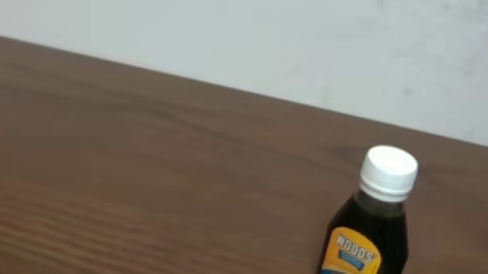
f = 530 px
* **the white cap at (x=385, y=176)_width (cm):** 3.0
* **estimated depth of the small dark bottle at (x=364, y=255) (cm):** 31.4
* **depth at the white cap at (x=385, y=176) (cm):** 29.0
